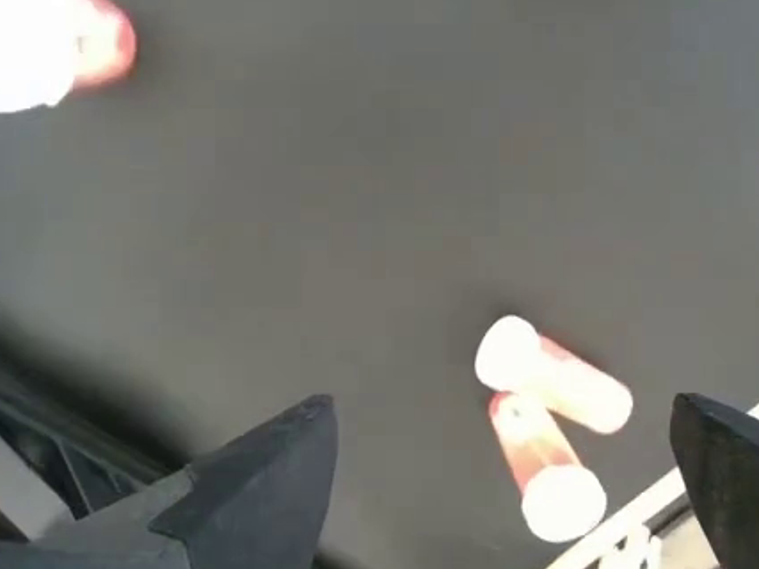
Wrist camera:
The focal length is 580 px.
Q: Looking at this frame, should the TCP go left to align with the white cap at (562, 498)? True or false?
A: False.
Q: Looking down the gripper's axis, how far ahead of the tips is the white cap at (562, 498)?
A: 2.4 in.
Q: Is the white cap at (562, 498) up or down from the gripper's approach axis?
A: Down.
